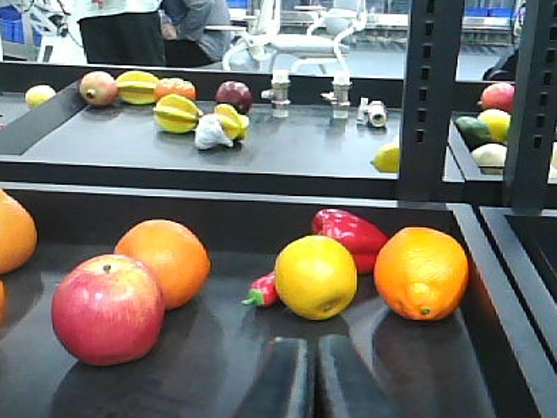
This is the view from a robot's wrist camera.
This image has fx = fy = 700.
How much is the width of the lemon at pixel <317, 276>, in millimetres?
82
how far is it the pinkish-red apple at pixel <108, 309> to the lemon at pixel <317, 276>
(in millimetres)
197
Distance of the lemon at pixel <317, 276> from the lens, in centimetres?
67.6
